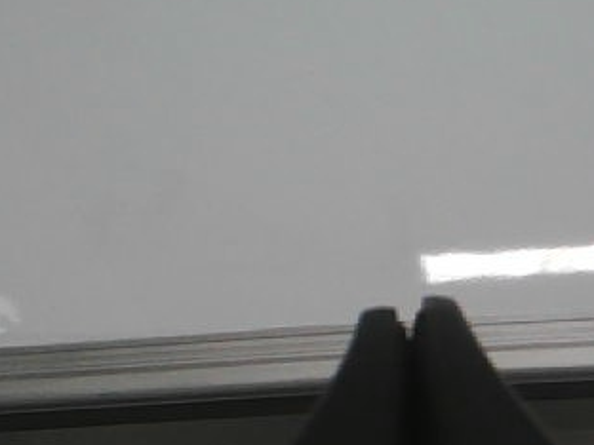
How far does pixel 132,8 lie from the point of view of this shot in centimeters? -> I'd estimate 34.1 cm.
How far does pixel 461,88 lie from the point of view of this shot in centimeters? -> I'd estimate 31.1 cm.
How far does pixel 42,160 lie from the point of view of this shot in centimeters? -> I'd estimate 34.6 cm.
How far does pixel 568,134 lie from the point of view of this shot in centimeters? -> I'd estimate 30.2 cm.
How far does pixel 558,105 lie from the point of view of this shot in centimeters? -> I'd estimate 30.3 cm.
